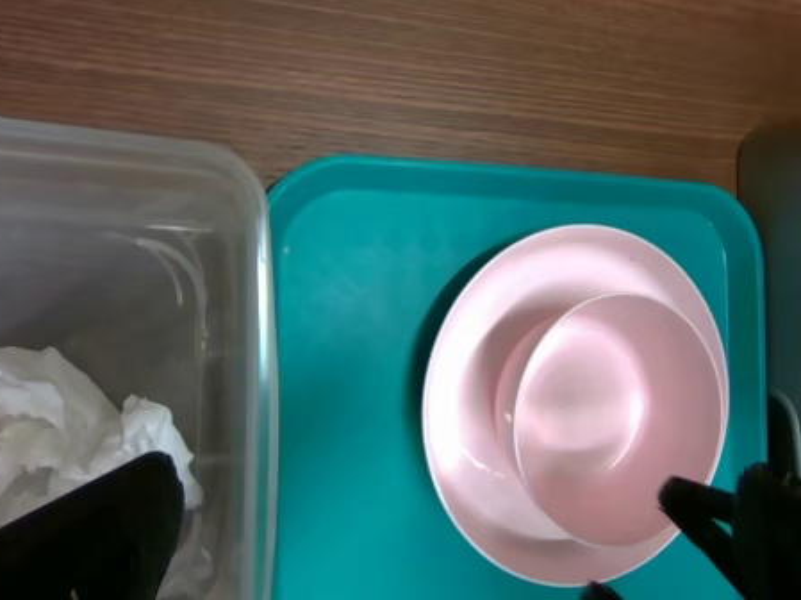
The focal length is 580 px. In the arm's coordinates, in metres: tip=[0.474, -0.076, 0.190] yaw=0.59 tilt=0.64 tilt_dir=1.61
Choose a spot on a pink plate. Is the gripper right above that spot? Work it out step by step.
Pink plate: pixel (575, 263)
Spot straight below the gripper: (309, 378)
Gap right in the image: about 0.138 m
Gap up in the image: about 0.060 m
Image right, in the arm's axes = (cos(yaw), sin(yaw)) = (cos(0.59), sin(0.59)) = (0.831, 0.556)
Image up, in the arm's axes = (-sin(yaw), cos(yaw)) = (-0.556, 0.831)
Move = gap right * image right + gap up * image up = 0.138 * (0.831, 0.556) + 0.060 * (-0.556, 0.831) = (0.081, 0.127) m
Target = tip + move = (0.474, -0.076) + (0.081, 0.127) = (0.555, 0.051) m
Length of the move = sqrt(0.081^2 + 0.127^2) = 0.151 m
Lined up (within 0.02 m)? 0.151 >= 0.02, so no
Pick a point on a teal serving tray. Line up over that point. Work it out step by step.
Teal serving tray: pixel (389, 225)
Spot straight below the gripper: (309, 378)
Gap right in the image: about 0.037 m
Gap up in the image: about 0.075 m
Image right, in the arm's axes = (cos(yaw), sin(yaw)) = (cos(0.59), sin(0.59)) = (0.831, 0.556)
Image up, in the arm's axes = (-sin(yaw), cos(yaw)) = (-0.556, 0.831)
Move = gap right * image right + gap up * image up = 0.037 * (0.831, 0.556) + 0.075 * (-0.556, 0.831) = (-0.011, 0.083) m
Target = tip + move = (0.474, -0.076) + (-0.011, 0.083) = (0.463, 0.007) m
Length of the move = sqrt((-0.011)^2 + 0.083^2) = 0.084 m
Lined up to begin with (within 0.02 m)? 0.084 >= 0.02, so no
